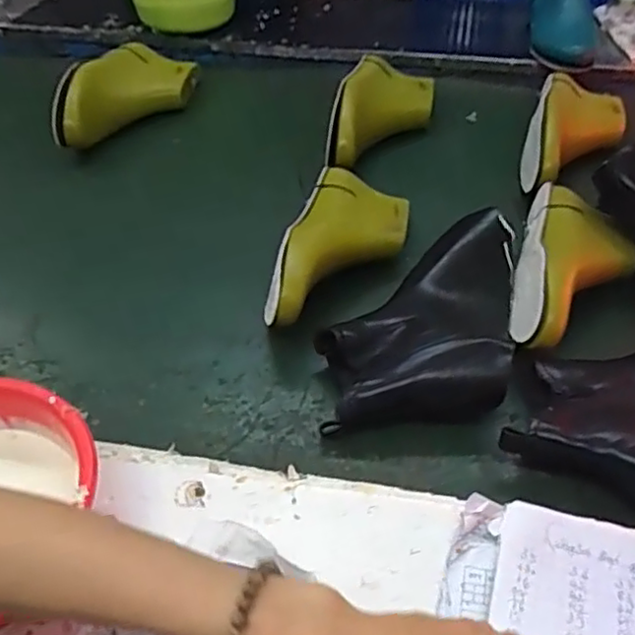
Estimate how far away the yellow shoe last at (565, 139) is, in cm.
81.8
